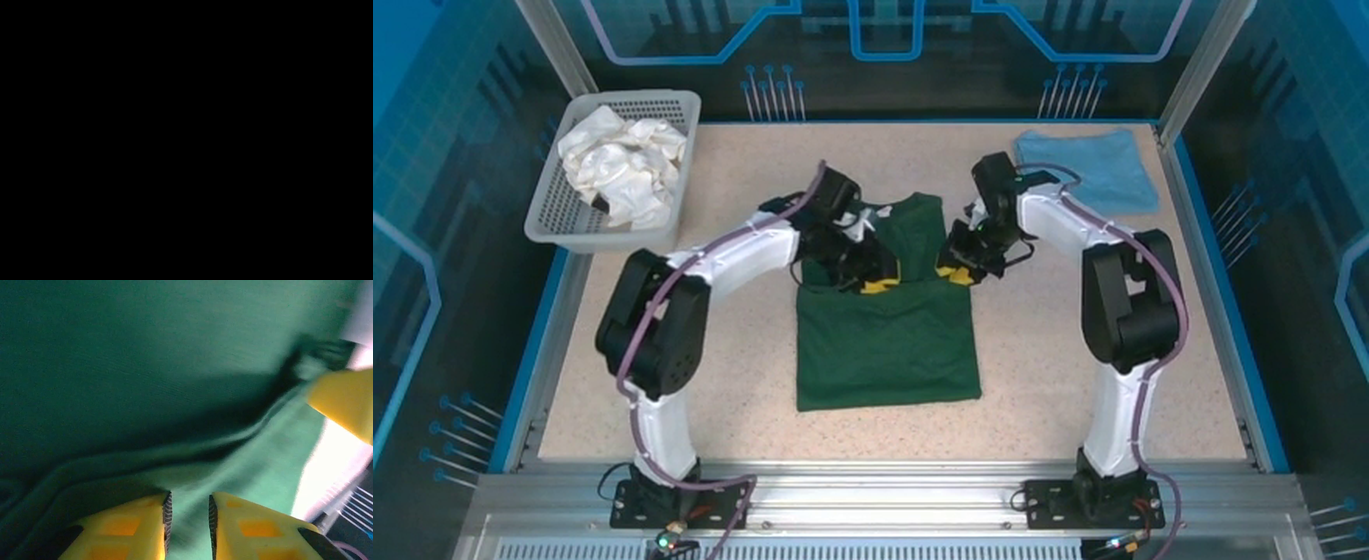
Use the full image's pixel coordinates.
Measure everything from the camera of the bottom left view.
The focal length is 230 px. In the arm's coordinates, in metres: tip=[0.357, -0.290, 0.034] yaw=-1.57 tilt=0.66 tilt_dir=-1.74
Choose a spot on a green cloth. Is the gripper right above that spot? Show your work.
Green cloth: pixel (146, 367)
Where the gripper would land: (184, 497)
Error right in the image ≈ -0.007 m
Error up in the image ≈ 0.055 m
Image right, in the arm's axes = (cos(yaw), sin(yaw)) = (cos(-1.57), sin(-1.57)) = (0.001, -1.000)
Image up, in the arm's axes = (-sin(yaw), cos(yaw)) = (1.000, 0.001)
Move = error right * image right + error up * image up = -0.007 * (0.001, -1.000) + 0.055 * (1.000, 0.001) = (0.055, 0.007) m
Target = tip + move = (0.357, -0.290) + (0.055, 0.007) = (0.412, -0.283) m
Distance to move = sqrt(0.055^2 + 0.007^2) = 0.055 m
Lined up (within 0.02 m)? 0.055 >= 0.02, so no
